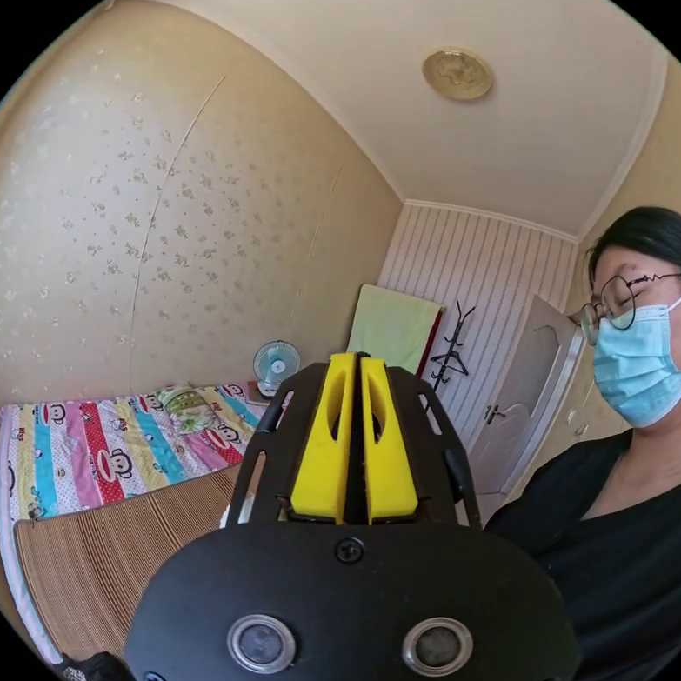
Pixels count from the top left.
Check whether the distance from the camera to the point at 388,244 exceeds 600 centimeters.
Nope.

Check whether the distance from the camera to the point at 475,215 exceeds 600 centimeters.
Nope.

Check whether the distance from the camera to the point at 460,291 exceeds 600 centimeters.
Nope.

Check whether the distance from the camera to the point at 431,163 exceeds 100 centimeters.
Yep.

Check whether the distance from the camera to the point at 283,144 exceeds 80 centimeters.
Yep.

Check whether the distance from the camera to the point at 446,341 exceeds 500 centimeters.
Nope.

